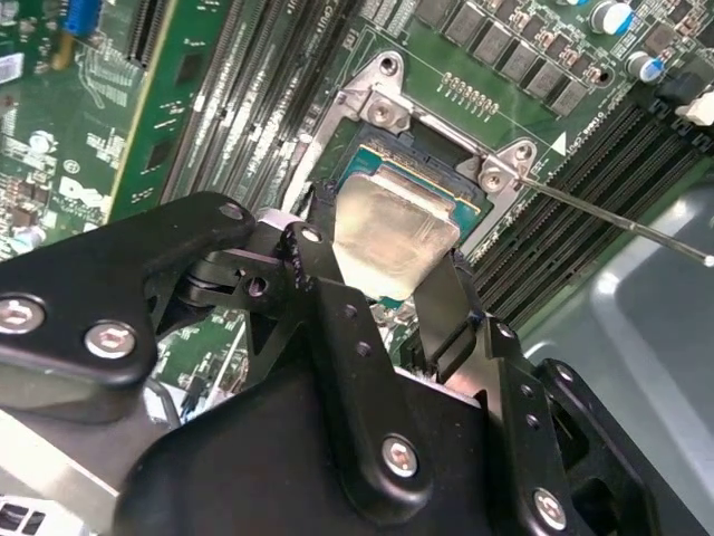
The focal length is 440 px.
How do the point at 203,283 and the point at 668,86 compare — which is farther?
the point at 668,86

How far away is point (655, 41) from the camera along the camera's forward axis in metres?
0.133

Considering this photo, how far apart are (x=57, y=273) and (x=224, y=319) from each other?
14.1 centimetres

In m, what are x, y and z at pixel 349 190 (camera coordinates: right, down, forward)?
(-0.002, -0.023, 0.136)

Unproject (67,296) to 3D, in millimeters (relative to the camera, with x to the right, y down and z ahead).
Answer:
(-41, 4, 63)

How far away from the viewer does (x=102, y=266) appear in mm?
71

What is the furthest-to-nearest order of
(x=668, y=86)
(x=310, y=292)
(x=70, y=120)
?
(x=70, y=120), (x=668, y=86), (x=310, y=292)

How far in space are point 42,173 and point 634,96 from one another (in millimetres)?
208

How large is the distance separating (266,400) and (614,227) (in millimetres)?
154

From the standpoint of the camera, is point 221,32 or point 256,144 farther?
point 256,144

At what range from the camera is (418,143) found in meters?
0.153

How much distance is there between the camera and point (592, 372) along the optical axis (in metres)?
0.168

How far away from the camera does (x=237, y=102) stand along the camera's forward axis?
0.475ft

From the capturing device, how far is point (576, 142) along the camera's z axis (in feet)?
0.500

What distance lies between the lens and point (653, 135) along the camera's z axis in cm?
14.8

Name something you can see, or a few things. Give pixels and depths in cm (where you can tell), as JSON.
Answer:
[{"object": "socket", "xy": [436, 144], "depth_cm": 15.3}, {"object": "thin wire locking lever", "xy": [614, 220]}, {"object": "cpu", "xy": [392, 223], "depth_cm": 14.3}]

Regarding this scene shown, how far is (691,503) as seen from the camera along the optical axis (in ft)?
0.402

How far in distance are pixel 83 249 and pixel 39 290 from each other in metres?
0.012
